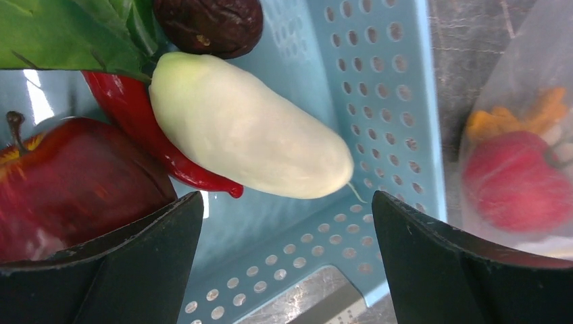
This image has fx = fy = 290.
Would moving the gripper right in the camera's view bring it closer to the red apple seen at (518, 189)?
Yes.
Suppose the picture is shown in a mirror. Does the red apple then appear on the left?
Yes.
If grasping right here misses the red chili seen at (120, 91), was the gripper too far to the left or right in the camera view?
Right.
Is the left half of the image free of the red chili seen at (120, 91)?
No.
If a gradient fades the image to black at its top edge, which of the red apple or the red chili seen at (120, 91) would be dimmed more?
The red chili.
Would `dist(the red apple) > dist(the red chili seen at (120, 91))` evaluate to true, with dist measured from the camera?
Yes.
